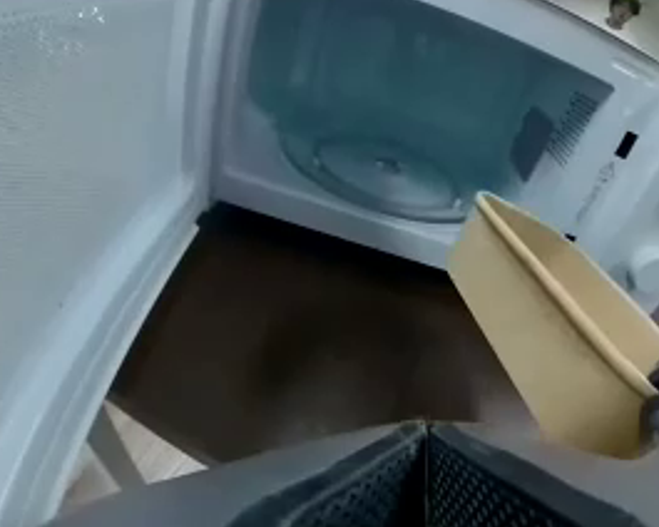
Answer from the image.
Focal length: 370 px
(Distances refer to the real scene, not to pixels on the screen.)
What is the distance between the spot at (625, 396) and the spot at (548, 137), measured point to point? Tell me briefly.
I get 11.7 inches.
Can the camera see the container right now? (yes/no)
Yes
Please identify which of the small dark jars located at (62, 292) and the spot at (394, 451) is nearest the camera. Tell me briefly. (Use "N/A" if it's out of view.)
N/A
